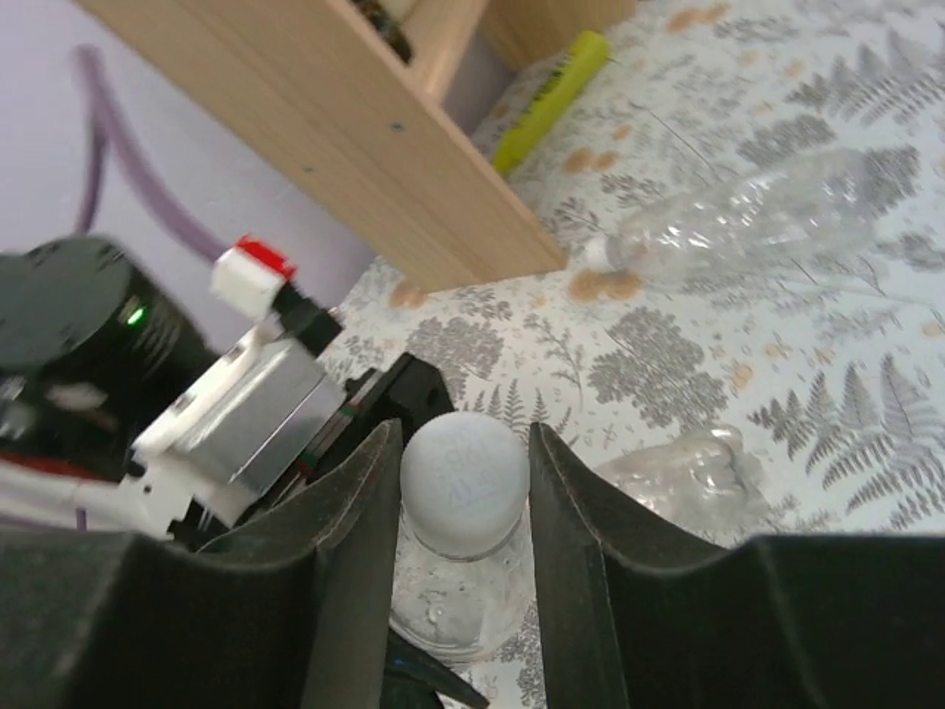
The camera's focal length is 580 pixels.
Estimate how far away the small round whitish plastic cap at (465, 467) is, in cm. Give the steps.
Physical span ≈ 3.4 cm
Edges: (465, 412), (465, 557)
Span in the image = 557 - 412 = 145 px
Distance = focal length · physical span / span in the image = 580 · 3.4 / 145 = 13.6 cm
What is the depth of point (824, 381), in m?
0.37
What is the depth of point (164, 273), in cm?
72.2
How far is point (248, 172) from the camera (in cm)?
72.7
